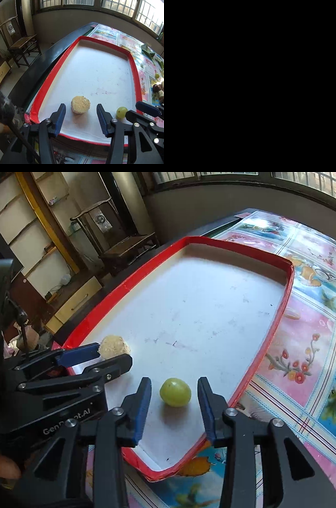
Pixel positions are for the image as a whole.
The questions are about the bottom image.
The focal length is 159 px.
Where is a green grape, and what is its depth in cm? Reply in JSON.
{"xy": [175, 392], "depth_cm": 12.1}
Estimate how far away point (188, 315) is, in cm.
18.4
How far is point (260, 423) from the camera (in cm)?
7.0
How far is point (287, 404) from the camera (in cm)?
10.8
